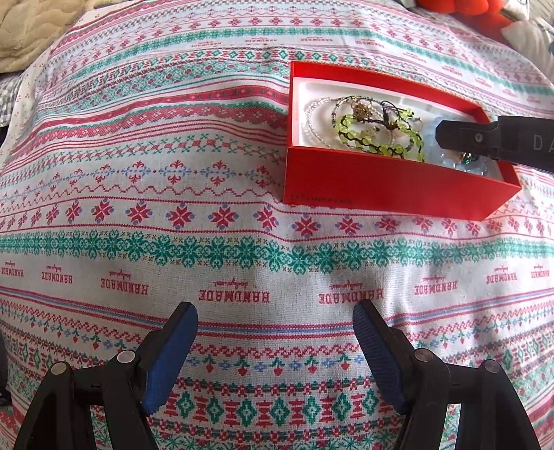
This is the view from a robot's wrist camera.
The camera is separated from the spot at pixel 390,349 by 3.0 in.
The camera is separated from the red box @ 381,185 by 5.7 in.
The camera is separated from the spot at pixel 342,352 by 5.2 in.
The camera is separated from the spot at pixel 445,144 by 5.4 in.
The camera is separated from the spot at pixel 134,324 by 5.0 in.
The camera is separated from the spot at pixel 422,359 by 2.7 in.
